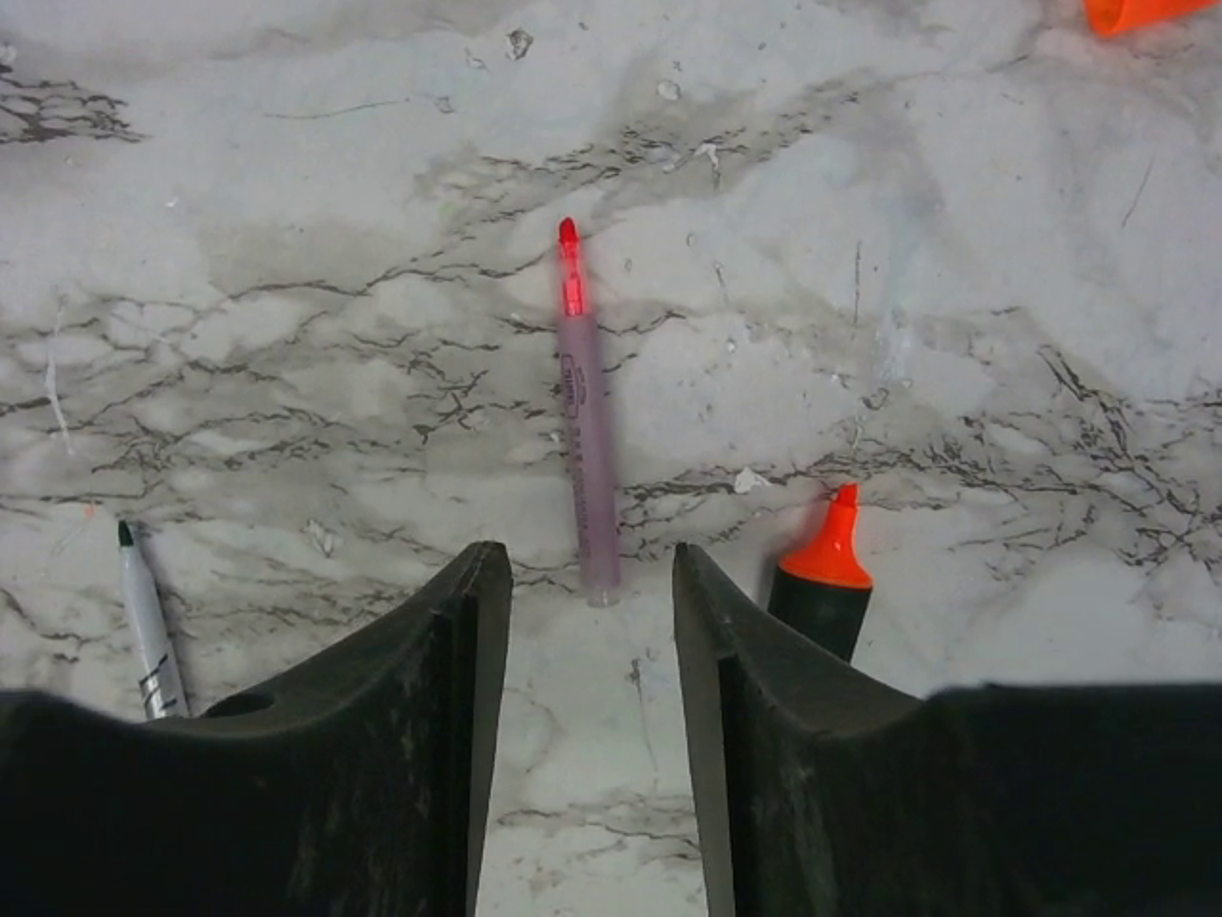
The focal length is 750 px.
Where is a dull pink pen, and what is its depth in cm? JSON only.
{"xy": [587, 425], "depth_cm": 21.0}
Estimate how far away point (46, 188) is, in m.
0.197
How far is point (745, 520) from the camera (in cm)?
21.9
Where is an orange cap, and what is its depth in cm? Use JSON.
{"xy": [825, 562], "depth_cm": 20.8}
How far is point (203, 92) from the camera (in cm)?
19.6
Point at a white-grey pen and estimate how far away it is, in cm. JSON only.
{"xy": [163, 698], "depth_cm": 20.9}
